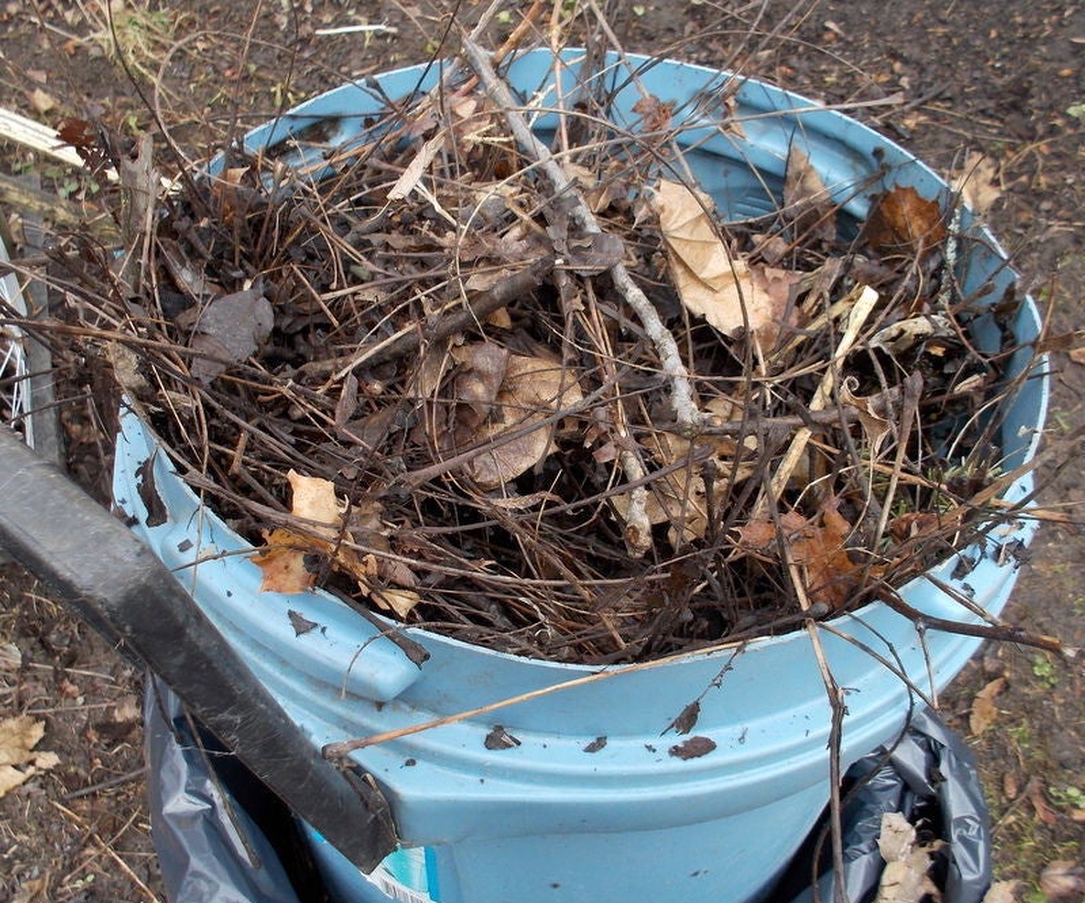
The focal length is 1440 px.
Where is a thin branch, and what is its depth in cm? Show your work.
Pixel: (590, 228)
Opposite edges: (465, 35), (698, 427)
Size in pixels = sqrt((698 - 465)^2 + (427 - 35)^2) = 456 px
Physical size ≈ 23.6 cm
Depth = focal length * physical size / size in pixels = 1440 * 23.6 / 456 = 74.5 cm
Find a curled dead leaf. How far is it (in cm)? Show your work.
Pixel: (719, 269)
Opposite edges: (655, 193), (776, 340)
Size in pixels = sqrt((776 - 655)^2 + (340 - 193)^2) = 190 px
Physical size ≈ 10.2 cm
Depth = focal length * physical size / size in pixels = 1440 * 10.2 / 190 = 77.3 cm
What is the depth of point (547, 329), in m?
0.762
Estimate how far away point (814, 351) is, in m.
0.787
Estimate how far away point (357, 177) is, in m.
0.829
